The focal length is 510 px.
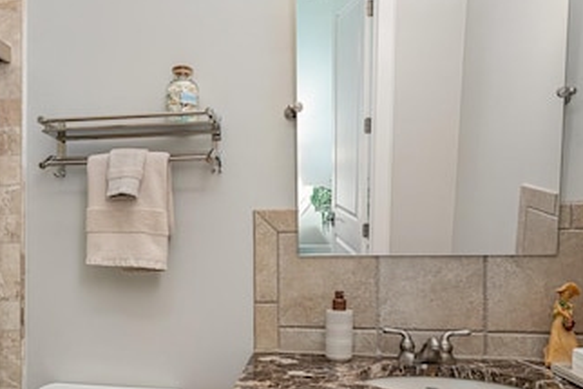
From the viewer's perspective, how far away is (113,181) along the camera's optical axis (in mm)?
1465

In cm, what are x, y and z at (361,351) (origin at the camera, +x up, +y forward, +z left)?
(-48, 155, -20)

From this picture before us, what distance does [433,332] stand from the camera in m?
1.55

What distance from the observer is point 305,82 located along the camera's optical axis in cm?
160

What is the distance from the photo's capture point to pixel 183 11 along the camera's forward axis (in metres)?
1.67

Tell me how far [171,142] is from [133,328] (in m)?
0.62

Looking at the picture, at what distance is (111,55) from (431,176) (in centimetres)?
107

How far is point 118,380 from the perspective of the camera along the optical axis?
153 cm

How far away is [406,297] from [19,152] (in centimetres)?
133

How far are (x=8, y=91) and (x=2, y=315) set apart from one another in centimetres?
77

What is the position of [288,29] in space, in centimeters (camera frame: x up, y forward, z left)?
(49, 166, 3)

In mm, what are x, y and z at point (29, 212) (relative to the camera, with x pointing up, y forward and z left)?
(-56, 1600, 884)

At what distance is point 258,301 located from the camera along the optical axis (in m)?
1.56

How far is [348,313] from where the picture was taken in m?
1.46

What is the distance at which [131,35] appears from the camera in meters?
1.67

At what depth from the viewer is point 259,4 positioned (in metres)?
1.67

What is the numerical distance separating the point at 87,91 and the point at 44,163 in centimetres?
28

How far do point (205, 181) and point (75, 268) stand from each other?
1.71 feet
